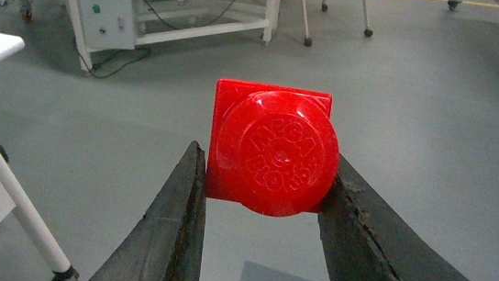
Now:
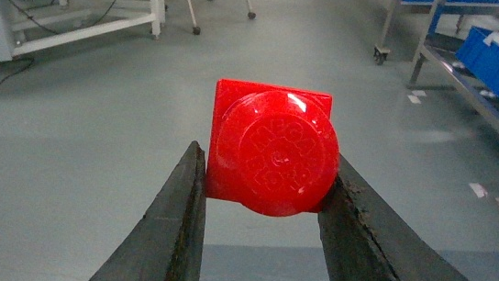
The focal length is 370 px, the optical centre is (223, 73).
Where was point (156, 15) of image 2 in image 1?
[269, 21]
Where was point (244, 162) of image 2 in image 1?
moved
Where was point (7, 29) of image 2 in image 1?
[134, 20]
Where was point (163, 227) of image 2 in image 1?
on the gripper
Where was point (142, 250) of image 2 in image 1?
on the gripper
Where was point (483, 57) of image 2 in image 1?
out of view
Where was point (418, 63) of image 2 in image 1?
out of view
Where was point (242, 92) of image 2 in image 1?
on the gripper
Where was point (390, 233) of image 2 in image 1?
on the gripper
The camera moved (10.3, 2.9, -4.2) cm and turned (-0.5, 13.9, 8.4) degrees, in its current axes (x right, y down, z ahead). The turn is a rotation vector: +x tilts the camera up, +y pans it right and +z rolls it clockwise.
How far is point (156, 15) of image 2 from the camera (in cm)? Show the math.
In image 1: (269, 21)
Lens distortion: small
Without the rotation = (269, 21) rotated by (0.5, -13.9, -8.4) degrees = (171, 18)
Shift in x = 171 - 156 = 15 px
Pixels from centre = 171 - 223 = -52 px
Depth = (focal length * move right - pixels from centre * move ahead) / shift = (370 * 10.3 - (-52) * (-4.2)) / 15 = (3811 - 218.4) / 15 = 3592.6 / 15 = 239.5 cm
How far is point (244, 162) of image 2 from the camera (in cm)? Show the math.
In image 1: it moved, so can't triangulate
Estimated depth ≈ 7.7 cm
